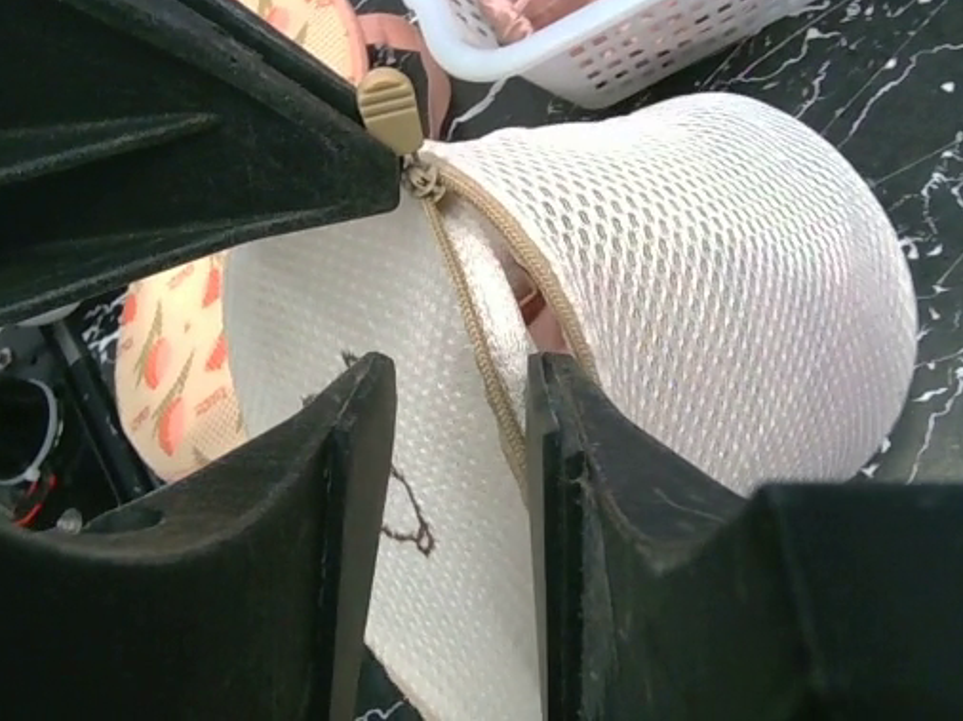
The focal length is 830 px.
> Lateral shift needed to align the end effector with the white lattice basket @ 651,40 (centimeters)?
7.7cm right.
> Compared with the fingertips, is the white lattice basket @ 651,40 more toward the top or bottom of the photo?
The white lattice basket @ 651,40 is nearer the top of the photo than the fingertips.
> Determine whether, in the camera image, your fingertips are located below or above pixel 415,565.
In the camera image, the fingertips are above pixel 415,565.
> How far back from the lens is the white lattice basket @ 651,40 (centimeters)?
Its depth is about 36.1cm.
